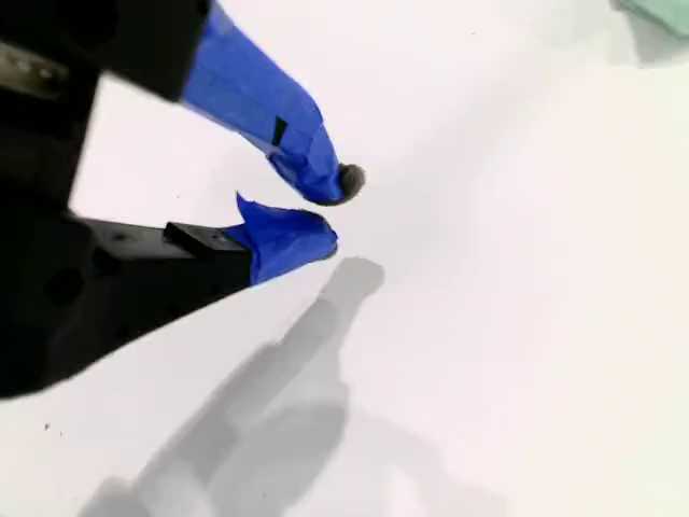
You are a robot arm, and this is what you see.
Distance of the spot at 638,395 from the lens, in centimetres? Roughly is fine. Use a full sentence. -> Measured from the camera, the spot at 638,395 is 10 centimeters away.
